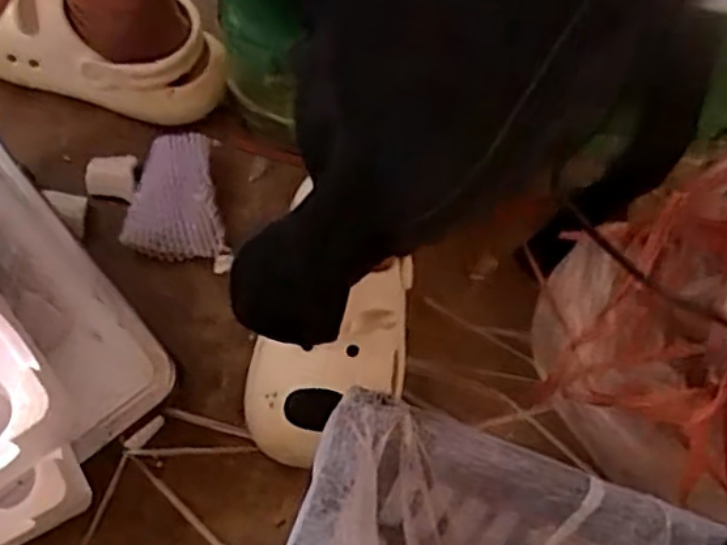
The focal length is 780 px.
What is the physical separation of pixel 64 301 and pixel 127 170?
0.189m

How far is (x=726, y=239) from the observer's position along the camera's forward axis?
0.746 m

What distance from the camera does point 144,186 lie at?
2.189 ft

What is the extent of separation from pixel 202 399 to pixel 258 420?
74 millimetres

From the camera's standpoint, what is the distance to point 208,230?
67.9 centimetres

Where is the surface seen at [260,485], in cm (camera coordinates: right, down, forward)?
(-8.5, 17.3, 62.1)

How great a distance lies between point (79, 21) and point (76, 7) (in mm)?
11

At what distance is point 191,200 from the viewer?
0.677 meters

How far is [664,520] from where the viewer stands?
430mm

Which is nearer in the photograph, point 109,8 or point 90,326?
point 90,326

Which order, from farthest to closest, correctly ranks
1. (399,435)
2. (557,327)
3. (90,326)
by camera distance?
(557,327)
(90,326)
(399,435)

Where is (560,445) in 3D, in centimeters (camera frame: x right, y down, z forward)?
(15.1, 13.8, 65.2)

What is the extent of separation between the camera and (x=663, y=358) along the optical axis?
0.691 metres

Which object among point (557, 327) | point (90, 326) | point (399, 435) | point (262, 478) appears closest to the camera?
point (399, 435)

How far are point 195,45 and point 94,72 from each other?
0.092 metres

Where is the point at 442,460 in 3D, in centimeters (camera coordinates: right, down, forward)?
(4.1, 10.3, 43.7)

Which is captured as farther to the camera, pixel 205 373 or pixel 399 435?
pixel 205 373

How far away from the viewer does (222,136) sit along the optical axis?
28.34 inches

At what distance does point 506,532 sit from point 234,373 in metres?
0.283

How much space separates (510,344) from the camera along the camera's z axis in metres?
0.687

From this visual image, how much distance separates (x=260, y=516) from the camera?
0.611 meters

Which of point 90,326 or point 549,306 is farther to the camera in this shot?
point 549,306

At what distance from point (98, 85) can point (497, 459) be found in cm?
46.4
